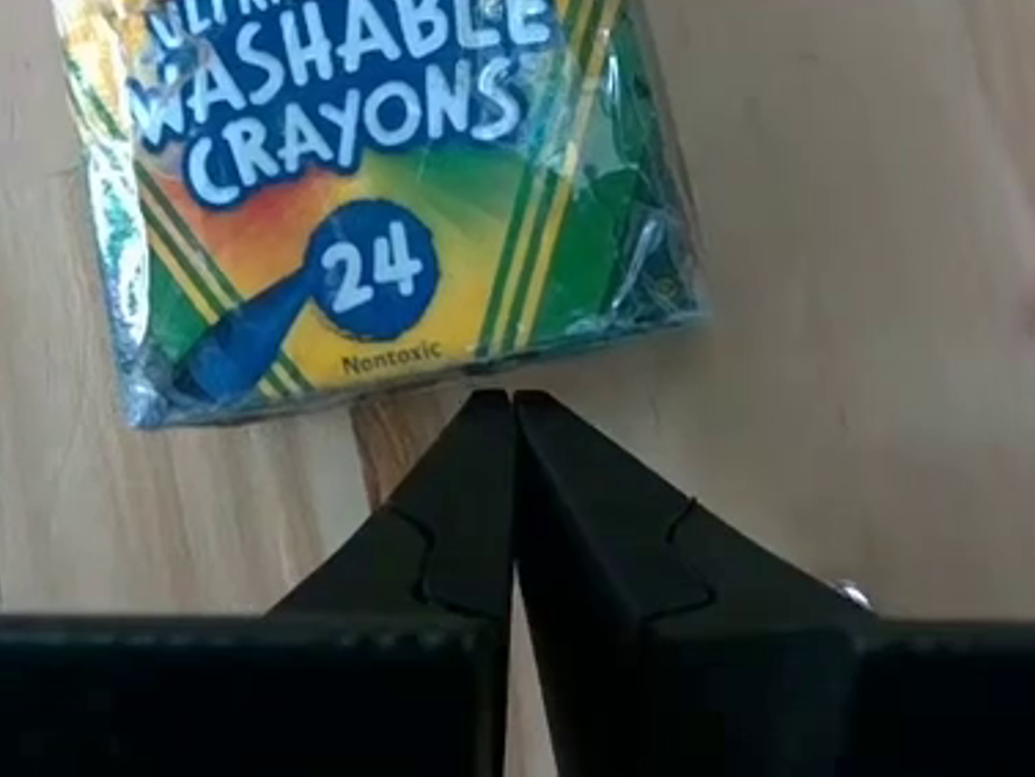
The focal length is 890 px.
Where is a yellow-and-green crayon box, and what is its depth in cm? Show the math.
Position in the image: (391, 188)
Edges: (78, 113), (640, 11)
Size in pixels = √((640 - 78)² + (113 - 11)²) = 571 px
True size ≈ 7.0 cm
Distance = focal length × true size / size in pixels = 890 × 7.0 / 571 = 10.9 cm
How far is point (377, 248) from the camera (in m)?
0.102
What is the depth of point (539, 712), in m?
0.122
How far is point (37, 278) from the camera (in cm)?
14.4
